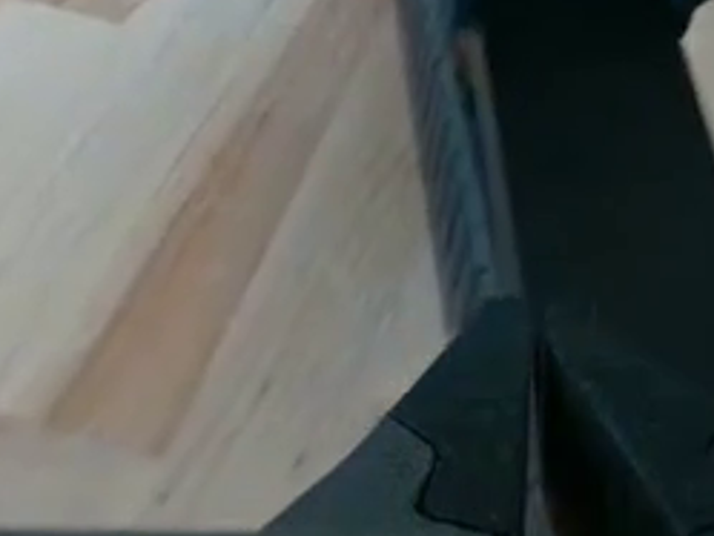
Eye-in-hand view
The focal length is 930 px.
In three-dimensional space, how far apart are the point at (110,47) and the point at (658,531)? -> 30.6cm
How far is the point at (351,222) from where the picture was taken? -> 28.7cm
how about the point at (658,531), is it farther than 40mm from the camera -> Yes
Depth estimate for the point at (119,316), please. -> 25.4cm
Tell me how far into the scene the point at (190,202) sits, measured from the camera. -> 28.5cm
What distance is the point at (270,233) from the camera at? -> 28.0cm
